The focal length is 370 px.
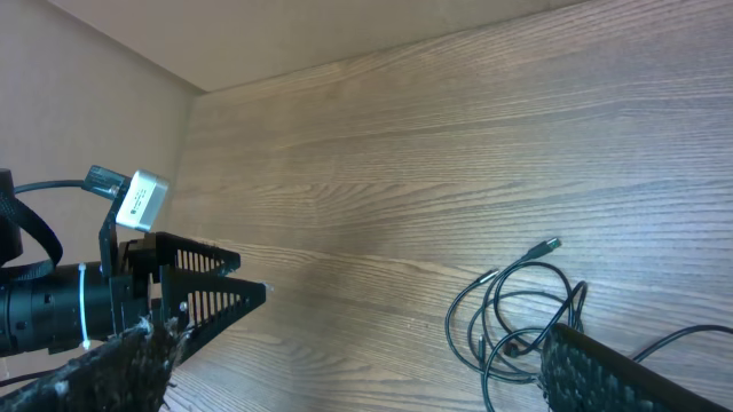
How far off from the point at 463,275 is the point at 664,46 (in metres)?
0.373

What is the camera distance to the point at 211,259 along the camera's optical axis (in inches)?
14.22

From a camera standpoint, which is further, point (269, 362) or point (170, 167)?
point (170, 167)

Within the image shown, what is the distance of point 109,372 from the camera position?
0.069 metres

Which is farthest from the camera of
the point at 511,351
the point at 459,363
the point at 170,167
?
the point at 170,167

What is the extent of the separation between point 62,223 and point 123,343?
0.895 meters

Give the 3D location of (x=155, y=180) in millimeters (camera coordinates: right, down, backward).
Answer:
(-153, -18, -273)

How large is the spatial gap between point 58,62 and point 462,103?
31.75 inches

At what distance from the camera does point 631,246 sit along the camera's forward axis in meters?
0.419

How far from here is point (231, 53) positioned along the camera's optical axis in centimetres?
76.5

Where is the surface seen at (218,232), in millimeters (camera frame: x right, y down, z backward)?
(-322, 64, -826)

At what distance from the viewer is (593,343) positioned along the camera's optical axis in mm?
79

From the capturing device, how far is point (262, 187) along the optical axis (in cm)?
77.8

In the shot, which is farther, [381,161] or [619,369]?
[381,161]

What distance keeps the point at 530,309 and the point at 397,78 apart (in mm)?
425

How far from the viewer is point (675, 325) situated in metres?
0.385

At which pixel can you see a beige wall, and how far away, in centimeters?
(286, 33), 67.8 centimeters

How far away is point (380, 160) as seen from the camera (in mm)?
631
